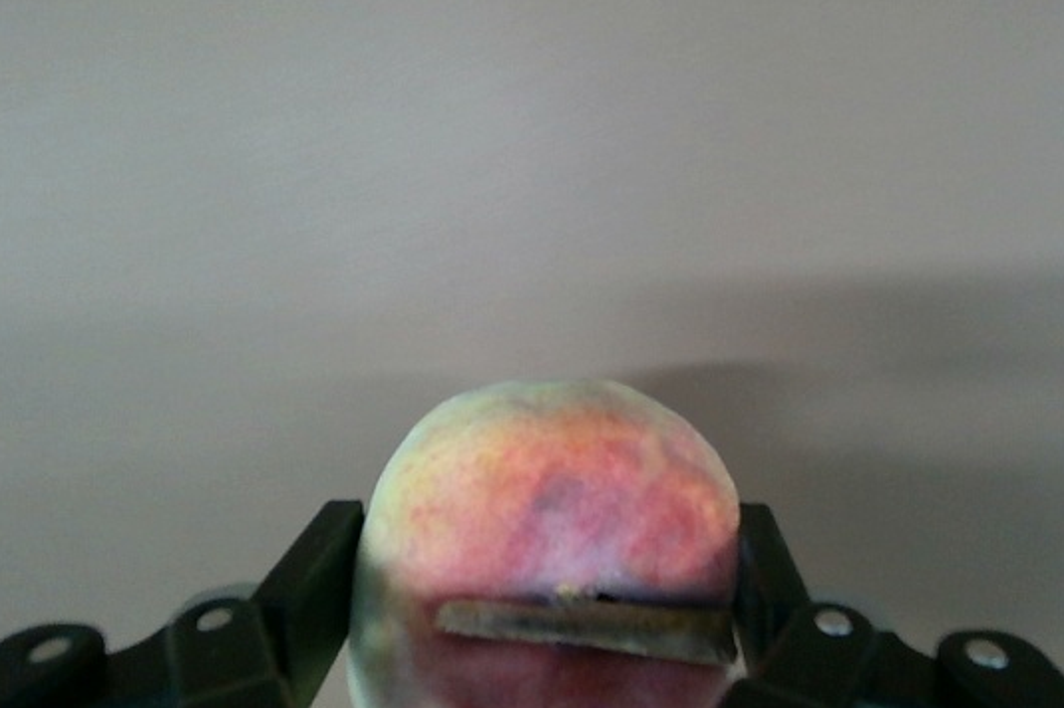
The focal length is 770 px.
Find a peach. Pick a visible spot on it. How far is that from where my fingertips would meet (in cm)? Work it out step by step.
Where the fingertips would meet: at (553, 533), depth ≈ 16.4 cm
Peach: at (530, 490), depth ≈ 12.7 cm
Ahead = object depth − fingertip depth = 12.7 − 16.4 = -3.7 cm
Right of the fingertips ≈ -0.1 cm
Down from the fingertips ≈ -2.1 cm
Straight-line distance = √(ahead² + right² + down²) = √((-3.7)² + (-0.1)² + (-2.1)²) = 4.3 cm
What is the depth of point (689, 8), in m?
0.23
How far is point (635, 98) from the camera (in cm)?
23.1
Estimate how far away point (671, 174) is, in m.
0.23
